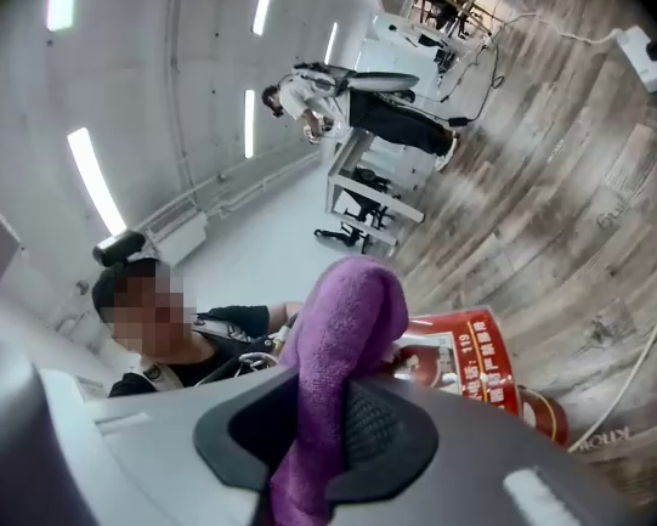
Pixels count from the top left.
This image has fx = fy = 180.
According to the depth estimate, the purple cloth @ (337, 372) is 0.08 meters from the camera.
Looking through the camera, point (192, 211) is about 2.62 meters away.
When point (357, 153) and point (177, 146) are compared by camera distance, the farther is point (177, 146).
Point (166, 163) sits 2.14 meters from the camera.
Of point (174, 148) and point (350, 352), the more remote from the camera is point (174, 148).
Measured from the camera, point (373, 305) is 0.10 meters away.
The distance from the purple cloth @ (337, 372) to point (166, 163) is 3.64 meters.
